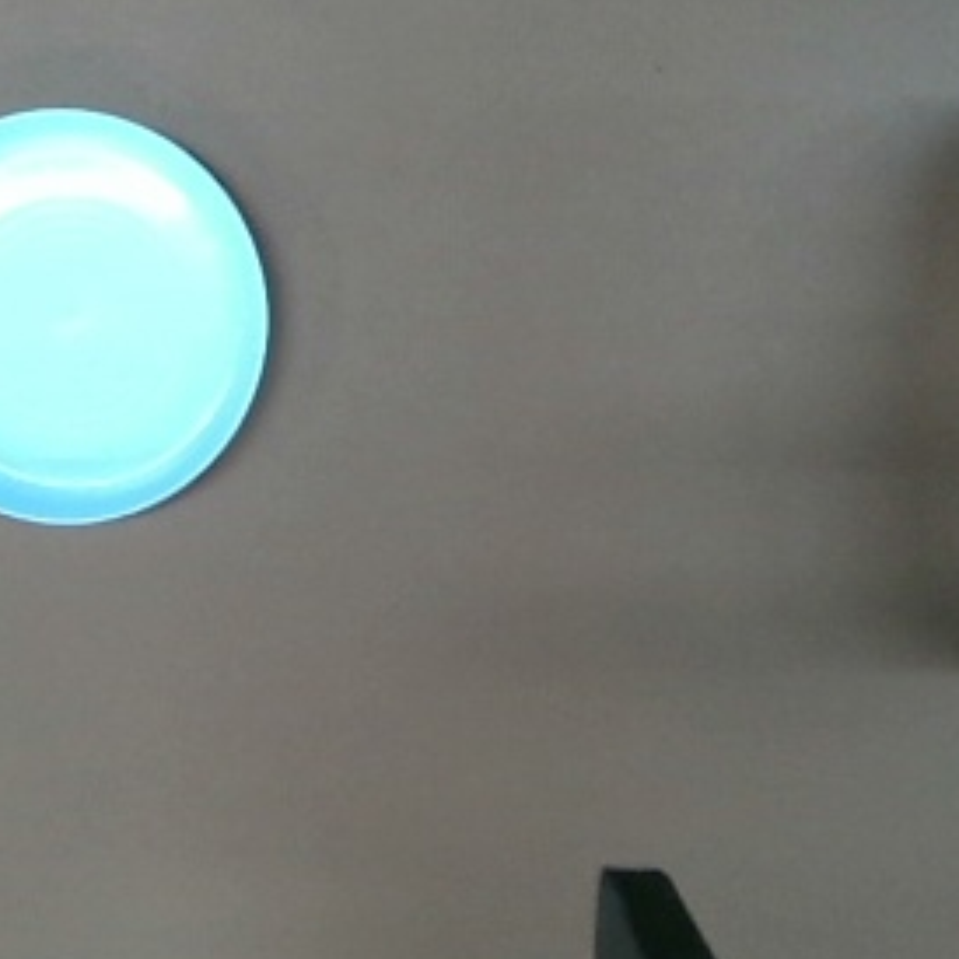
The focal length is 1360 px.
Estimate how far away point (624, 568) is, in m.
0.623
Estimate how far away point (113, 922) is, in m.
0.660
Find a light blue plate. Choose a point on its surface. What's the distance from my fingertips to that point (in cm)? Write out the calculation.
Where the fingertips would meet: pixel (195, 944), depth ≈ 16.4 cm
Light blue plate: pixel (64, 302), depth ≈ 61.9 cm
Ahead = object depth − fingertip depth = 61.9 − 16.4 = 45.5 cm
Right of the fingertips ≈ -8.8 cm
Down from the fingertips ≈ -12.1 cm
Distance = √(ahead² + right² + down²) = √(45.5² + (-8.8)² + (-12.1)²) = 47.9 cm
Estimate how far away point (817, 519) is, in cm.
61.5
